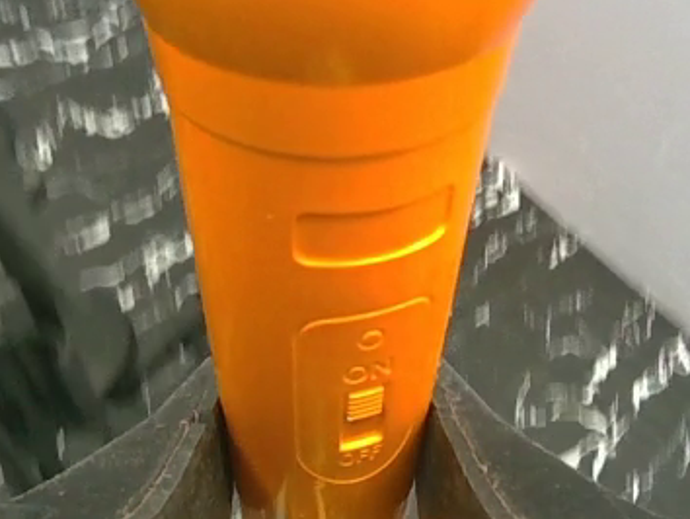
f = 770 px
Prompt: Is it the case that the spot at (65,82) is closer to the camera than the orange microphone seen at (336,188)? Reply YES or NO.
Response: NO

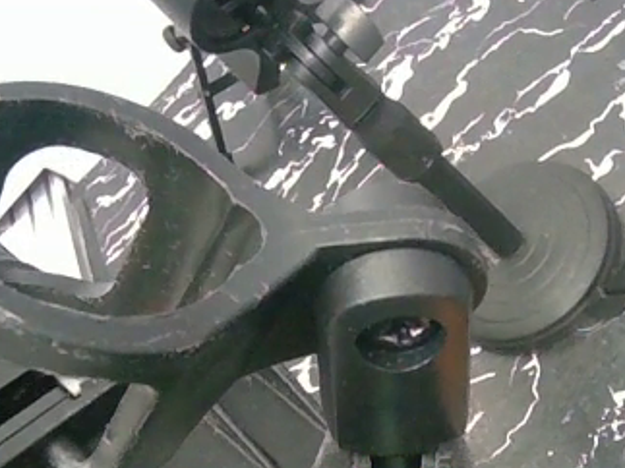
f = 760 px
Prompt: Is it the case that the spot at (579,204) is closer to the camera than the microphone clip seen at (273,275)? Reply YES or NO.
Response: NO

